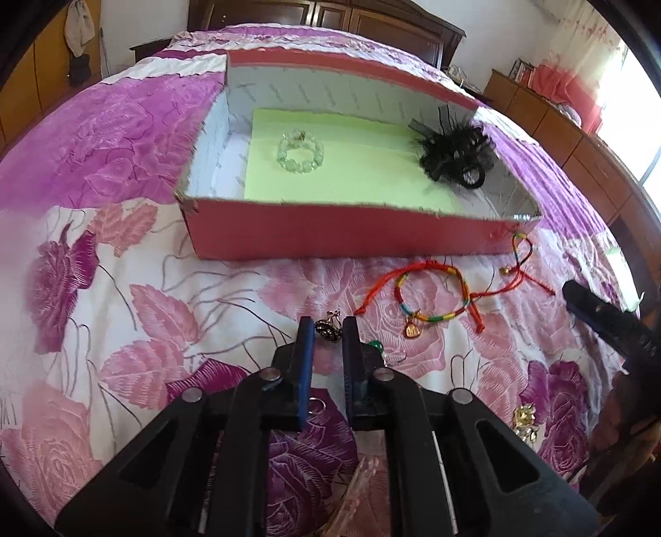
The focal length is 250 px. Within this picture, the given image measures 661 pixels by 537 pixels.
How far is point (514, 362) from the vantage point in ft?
0.431

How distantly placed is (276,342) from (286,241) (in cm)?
5.2

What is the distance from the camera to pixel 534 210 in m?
0.172

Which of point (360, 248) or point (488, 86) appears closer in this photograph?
point (360, 248)

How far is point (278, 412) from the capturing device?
6.4 centimetres

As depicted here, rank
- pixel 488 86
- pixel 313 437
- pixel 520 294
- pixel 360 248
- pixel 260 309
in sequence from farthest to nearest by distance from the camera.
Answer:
1. pixel 488 86
2. pixel 520 294
3. pixel 360 248
4. pixel 260 309
5. pixel 313 437

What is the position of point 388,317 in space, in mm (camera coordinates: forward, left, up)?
(138, -35, -30)

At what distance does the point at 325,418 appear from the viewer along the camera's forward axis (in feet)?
0.329

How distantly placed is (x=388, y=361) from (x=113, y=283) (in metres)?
0.157

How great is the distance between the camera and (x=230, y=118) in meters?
0.208

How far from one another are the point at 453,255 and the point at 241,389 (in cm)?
16.8

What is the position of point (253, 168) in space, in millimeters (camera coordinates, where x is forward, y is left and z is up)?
(187, 58, 77)

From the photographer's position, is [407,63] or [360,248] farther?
[407,63]

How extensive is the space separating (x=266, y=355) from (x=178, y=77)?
531 mm

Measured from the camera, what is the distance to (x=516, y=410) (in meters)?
0.110

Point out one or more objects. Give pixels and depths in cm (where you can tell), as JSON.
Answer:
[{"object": "black feathered hair tie", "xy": [457, 155]}, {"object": "red box", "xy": [343, 238], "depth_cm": 13.4}, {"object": "green sheet", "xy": [355, 165], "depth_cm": 21.3}, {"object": "rainbow cord bracelet", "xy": [434, 295]}, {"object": "pale bead bracelet", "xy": [300, 151]}, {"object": "gold brooch", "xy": [525, 421]}]

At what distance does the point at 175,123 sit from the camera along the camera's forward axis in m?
0.204

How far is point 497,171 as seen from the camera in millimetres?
220
